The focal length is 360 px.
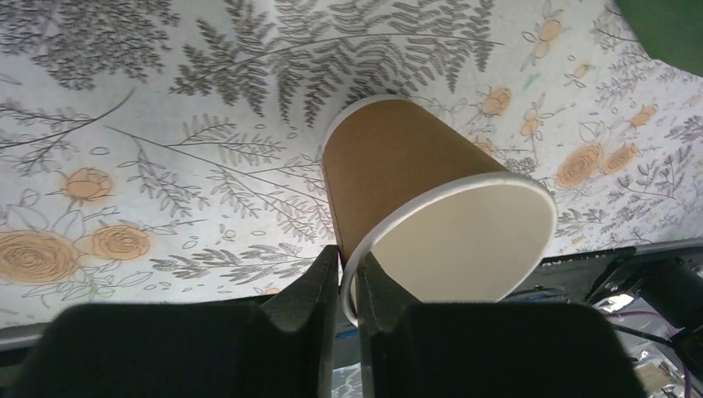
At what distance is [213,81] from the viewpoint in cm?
15.4

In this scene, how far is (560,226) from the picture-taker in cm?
32.5

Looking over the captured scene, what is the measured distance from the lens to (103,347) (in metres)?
0.031

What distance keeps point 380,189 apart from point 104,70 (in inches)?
4.67

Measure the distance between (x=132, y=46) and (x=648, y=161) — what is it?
377 millimetres

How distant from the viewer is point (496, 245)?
16.5 centimetres

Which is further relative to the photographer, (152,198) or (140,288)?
(140,288)

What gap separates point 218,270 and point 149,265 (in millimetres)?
39

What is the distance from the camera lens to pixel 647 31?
194mm

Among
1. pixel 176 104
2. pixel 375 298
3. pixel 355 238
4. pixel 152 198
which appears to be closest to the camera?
pixel 375 298

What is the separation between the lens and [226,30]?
5.65 inches

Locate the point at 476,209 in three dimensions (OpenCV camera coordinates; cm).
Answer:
(5.8, 0.3, 16.9)

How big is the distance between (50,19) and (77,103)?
0.102 ft

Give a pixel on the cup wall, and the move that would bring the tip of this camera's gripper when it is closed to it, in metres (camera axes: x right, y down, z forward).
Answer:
(399, 174), offset (0.018, -0.028, -0.026)

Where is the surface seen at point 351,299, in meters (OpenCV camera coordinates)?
(0.000, 0.035, 0.128)

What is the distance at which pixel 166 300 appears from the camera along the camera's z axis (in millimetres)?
230

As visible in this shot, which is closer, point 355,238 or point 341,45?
point 355,238

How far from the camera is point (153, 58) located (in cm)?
14.2
